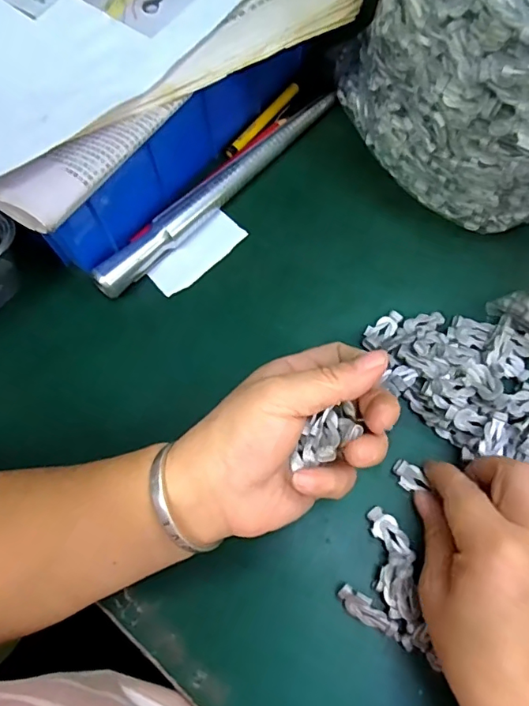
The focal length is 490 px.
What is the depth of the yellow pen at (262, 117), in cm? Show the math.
Edges: (226, 157), (298, 86)
Real span across the line of sight ≈ 8.1 cm
Apparent span = √((298 - 226)² + (157 - 86)²) = 101 px
Depth = focal length × real span / apparent span = 490 × 8.1 / 101 = 39.3 cm
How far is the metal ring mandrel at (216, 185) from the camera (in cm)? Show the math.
Edges: (100, 290), (333, 92)
Real span across the line of sight ≈ 22.9 cm
Apparent span = √((333 - 100)² + (290 - 92)²) = 306 px
Depth = focal length × real span / apparent span = 490 × 22.9 / 306 = 36.7 cm
